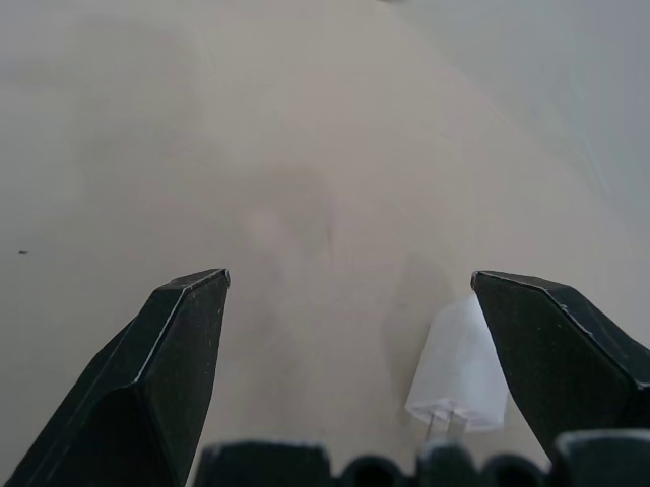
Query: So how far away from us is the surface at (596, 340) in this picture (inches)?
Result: Maybe 2.5 inches.
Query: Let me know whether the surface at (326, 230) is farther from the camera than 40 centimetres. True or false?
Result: false
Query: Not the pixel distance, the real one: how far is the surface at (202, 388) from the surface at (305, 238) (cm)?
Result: The distance is about 9.8 centimetres.
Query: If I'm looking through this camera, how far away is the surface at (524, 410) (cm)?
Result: Looks like 7.9 centimetres.
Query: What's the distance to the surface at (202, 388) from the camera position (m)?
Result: About 0.082 metres.
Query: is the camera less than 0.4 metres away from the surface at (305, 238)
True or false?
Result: true
